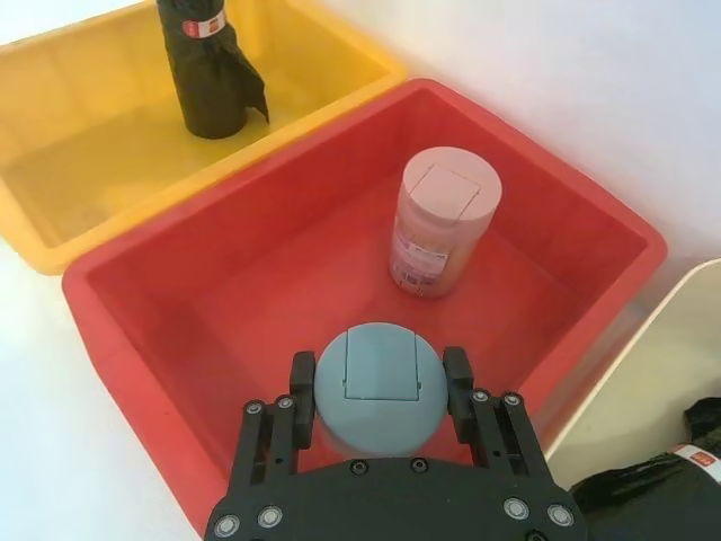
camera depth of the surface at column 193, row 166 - 31.7 cm.
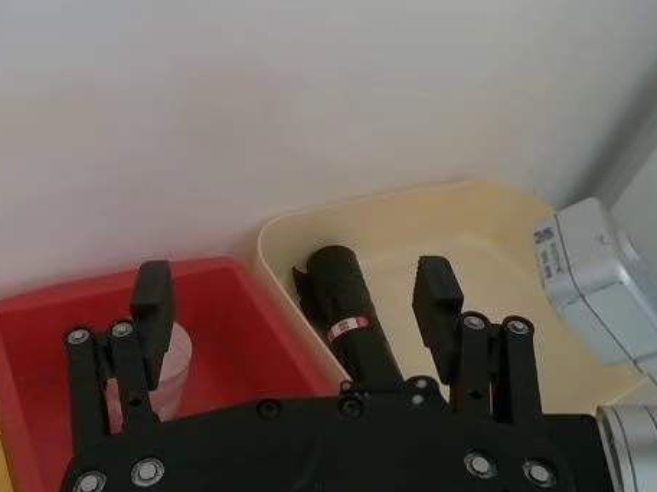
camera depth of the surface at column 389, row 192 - 58.6 cm.
